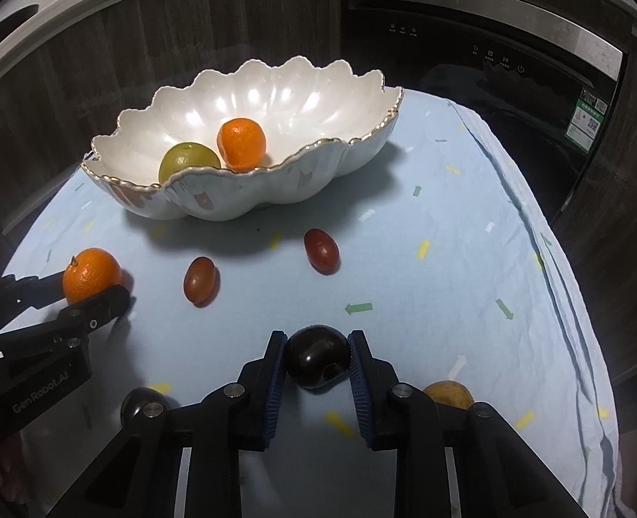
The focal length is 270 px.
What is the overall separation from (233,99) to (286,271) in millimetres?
260

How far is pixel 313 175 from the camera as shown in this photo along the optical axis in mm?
141

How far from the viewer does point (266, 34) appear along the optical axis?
0.46 m

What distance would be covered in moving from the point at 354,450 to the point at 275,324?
7.5 centimetres

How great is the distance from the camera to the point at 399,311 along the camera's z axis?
142mm

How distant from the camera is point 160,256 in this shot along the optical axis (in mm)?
172

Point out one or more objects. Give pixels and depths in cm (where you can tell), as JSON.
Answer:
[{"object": "yellow fruit", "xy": [449, 394], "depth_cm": 9.4}, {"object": "green fruit", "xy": [187, 161], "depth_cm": 16.5}, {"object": "dark plum", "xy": [316, 356], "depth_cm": 10.3}, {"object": "small orange", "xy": [242, 141], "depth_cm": 19.4}, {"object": "dark fruit", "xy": [141, 402]}, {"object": "white scalloped bowl", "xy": [269, 185], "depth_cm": 13.8}]

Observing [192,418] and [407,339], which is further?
[407,339]

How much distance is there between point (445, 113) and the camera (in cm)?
29.9

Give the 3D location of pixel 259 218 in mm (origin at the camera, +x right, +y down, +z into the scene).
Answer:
(-42, -29, 192)

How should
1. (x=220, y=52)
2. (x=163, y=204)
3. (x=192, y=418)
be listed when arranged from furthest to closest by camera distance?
(x=220, y=52) > (x=163, y=204) > (x=192, y=418)

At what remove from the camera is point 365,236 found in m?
0.18

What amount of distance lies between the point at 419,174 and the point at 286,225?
12.6 centimetres

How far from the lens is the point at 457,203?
19.5 cm

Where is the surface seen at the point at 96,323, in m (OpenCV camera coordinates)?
(-0.124, 0.035, 0.112)

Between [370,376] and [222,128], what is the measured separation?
0.21m

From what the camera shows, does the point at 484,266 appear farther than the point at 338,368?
Yes

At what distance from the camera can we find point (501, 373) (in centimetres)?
11.2
